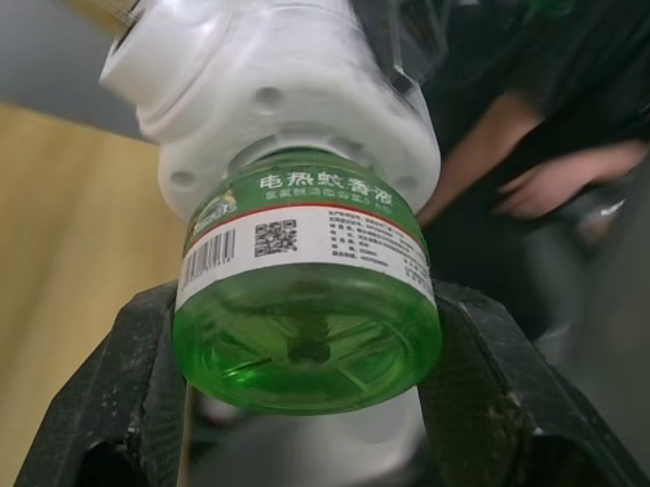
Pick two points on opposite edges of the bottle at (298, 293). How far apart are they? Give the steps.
Physical size ≈ 4.5 cm
Edge pixels: (273, 153), (321, 414)
Size in pixels = √((321 - 273)² + (414 - 153)²) = 265 px
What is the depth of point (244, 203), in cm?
7.3
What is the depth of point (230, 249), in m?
0.07
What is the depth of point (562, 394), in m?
0.06
